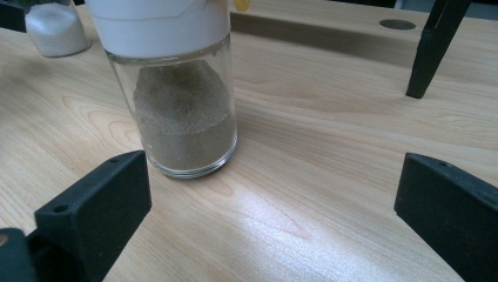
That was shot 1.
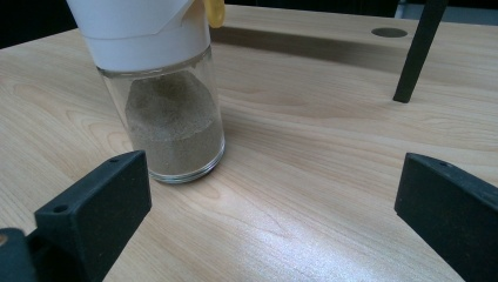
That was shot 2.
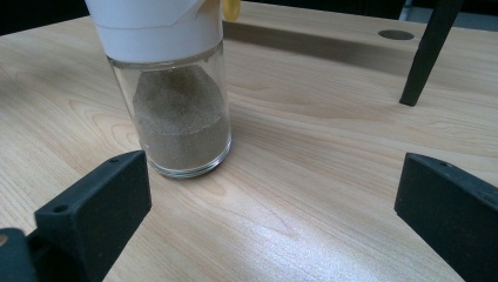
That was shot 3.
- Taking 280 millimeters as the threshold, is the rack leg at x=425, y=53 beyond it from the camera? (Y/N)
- N.
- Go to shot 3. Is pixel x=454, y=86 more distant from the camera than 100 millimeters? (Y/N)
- Y.
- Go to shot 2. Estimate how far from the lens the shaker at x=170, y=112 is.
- About 133 millimeters.
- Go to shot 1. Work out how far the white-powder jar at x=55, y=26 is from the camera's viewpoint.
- About 281 millimeters.
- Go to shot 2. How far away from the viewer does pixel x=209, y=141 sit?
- About 157 millimeters.
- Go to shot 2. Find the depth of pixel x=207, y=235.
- About 137 millimeters.
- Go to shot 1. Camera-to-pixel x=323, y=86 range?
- About 241 millimeters.
